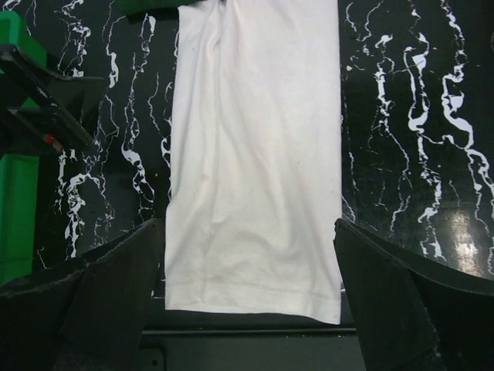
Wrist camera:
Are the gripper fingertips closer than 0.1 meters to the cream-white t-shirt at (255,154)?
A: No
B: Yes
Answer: A
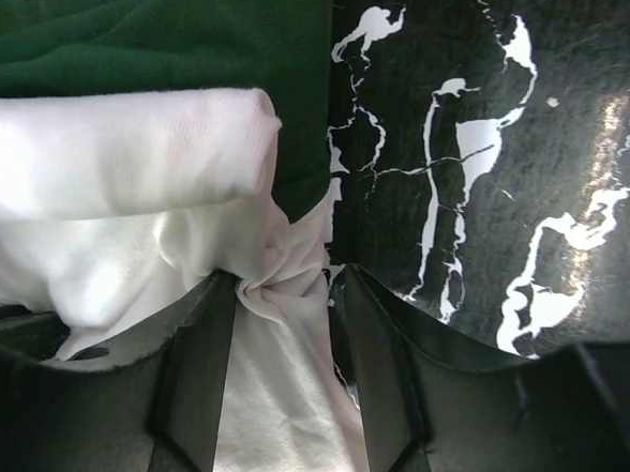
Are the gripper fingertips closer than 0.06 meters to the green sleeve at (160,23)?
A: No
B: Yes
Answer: A
